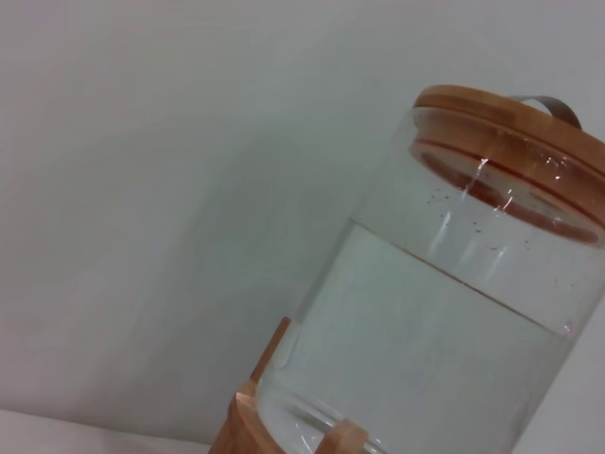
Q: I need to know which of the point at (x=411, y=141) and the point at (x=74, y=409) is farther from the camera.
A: The point at (x=74, y=409)
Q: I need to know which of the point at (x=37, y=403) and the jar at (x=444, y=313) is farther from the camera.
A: The point at (x=37, y=403)
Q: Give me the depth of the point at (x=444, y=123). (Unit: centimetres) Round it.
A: 30 centimetres
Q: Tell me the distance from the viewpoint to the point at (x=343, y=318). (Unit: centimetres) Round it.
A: 31 centimetres
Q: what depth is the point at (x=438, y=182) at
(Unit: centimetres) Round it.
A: 30 centimetres
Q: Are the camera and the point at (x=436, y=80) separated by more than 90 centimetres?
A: No
